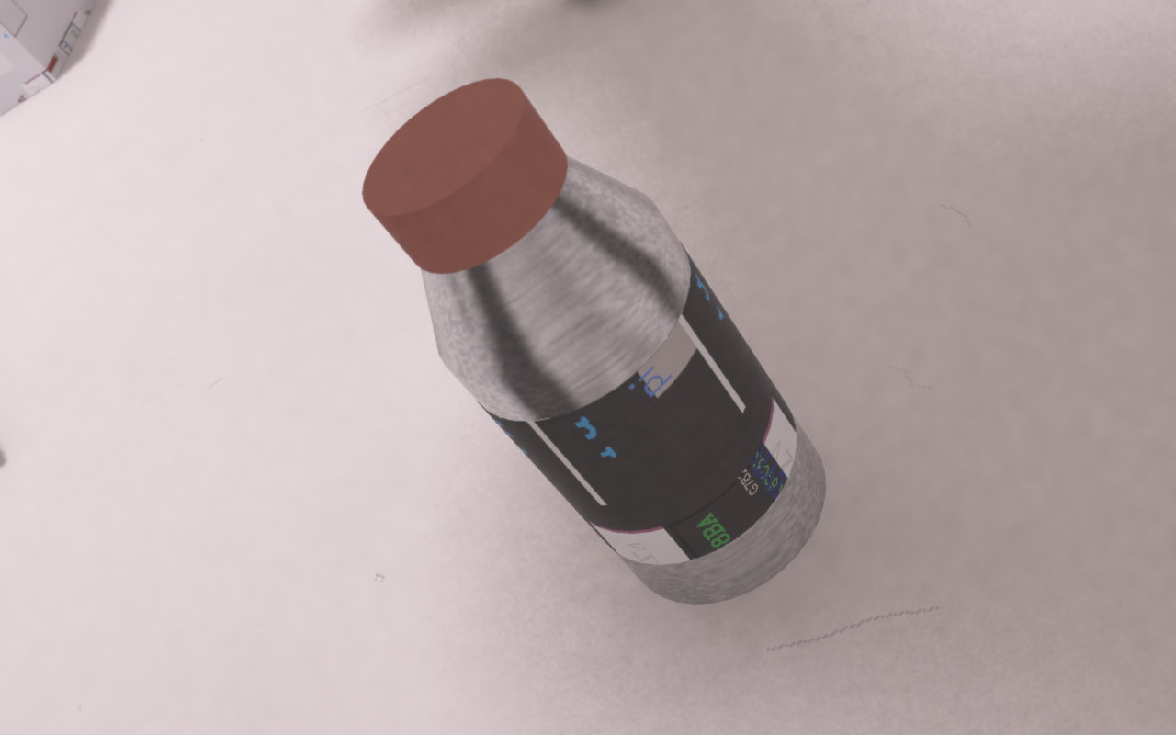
(1) Determine whether the bottle at (597, 346) is positioned at a distance of less than 0.094 meters from the camera. Yes or no?
Solution: No
(2) How far would I have to move to get from the spot at pixel (545, 209) to the bottle at (597, 346) in a straight line? Roughly is fine.
Solution: Approx. 0.02 meters
(3) Let me know how far beyond the spot at pixel (593, 412) the spot at pixel (386, 435) sits along the viewing direction. Roughly is fine.
Solution: Approx. 0.13 meters
(4) Compute the norm of the vector from the spot at pixel (593, 412) to the spot at pixel (165, 642). Roughly is fine.
Solution: Approx. 0.18 meters
